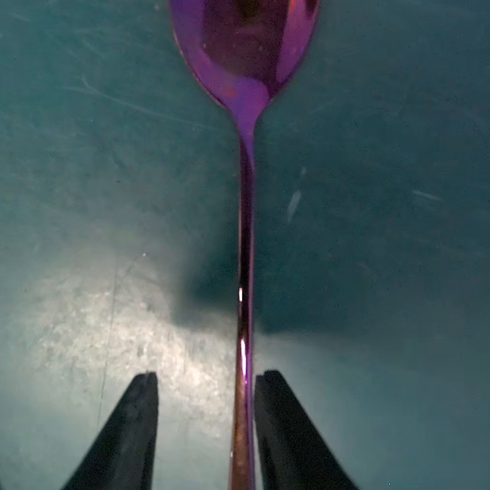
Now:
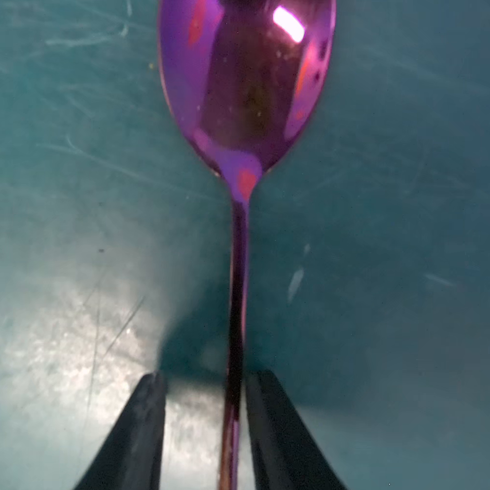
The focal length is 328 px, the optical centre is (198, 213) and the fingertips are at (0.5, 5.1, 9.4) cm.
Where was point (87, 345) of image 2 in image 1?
[108, 270]
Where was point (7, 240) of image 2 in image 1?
[33, 176]
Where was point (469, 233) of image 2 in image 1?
[453, 149]
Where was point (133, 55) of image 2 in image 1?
out of view
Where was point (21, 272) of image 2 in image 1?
[47, 205]
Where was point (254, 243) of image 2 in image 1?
[258, 169]
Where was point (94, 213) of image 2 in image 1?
[110, 148]
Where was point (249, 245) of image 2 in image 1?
[254, 172]
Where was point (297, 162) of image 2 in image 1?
[294, 91]
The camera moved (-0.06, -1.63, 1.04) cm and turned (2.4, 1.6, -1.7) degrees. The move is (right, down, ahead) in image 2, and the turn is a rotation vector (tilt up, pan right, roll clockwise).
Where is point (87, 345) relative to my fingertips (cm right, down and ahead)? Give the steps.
In image 1: (108, 270)
Lens distortion: small
Corrected for the turn = (108, 270) rotated by (-2.4, -1.6, 1.7) degrees = (95, 282)
Disparity in y = 282 − 345 = -63 px
Pixels from centre = 282 − 213 = 69 px
Depth = (focal length × move down − pixels from centre × move ahead) / disparity = (328 × (-1.63) − 69 × 1.04) / (-63) = (-534.64 − 71.76) / (-63) = -606.4 / (-63) = 9.6 cm
Right of the camera ≈ -3.3 cm
Down from the camera ≈ 3.6 cm
Offset = (right, down, depth) − fingertips = (-3.3, 3.6, 9.6) − (0.5, 5.1, 9.4) = (-3.8, -1.5, 0.2) cm
Between the fingers? maybe
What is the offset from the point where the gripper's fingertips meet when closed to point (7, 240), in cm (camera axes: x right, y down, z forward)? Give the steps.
In image 1: (33, 176)
Lens distortion: small
Corrected for the turn = (33, 176) rotated by (-2.4, -1.6, 1.7) degrees = (23, 184)
Disparity in y = 184 − 240 = -56 px
Pixels from centre = 184 − 213 = -29 px
Depth = (focal length × move down − pixels from centre × move ahead) / disparity = (328 × (-1.63) − (-29) × 1.04) / (-56) = (-534.64 − (-30.16)) / (-56) = -504.48 / (-56) = 9.0 cm
Right of the camera = (x − centre x) × depth / focal length = (7 − 198) × 9.0 / 328 = -5.2 cm
Down from the camera = (y − centre y) × depth / focal length = (240 − 213) × 9.0 / 328 = 0.7 cm
Offset = (right, down, depth) − fingertips = (-5.2, 0.7, 9.0) − (0.5, 5.1, 9.4) = (-5.7, -4.4, -0.4) cm
Between the fingers? no
